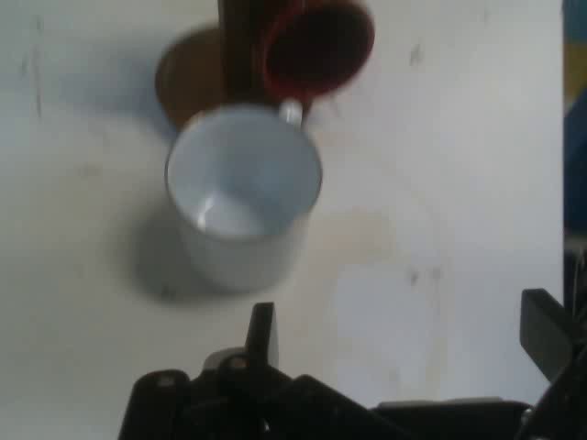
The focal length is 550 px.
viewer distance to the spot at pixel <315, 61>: 50.2 centimeters
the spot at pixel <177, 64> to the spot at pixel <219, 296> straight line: 22.8 centimeters
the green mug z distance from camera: no green mug in this image
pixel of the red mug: <315, 46>
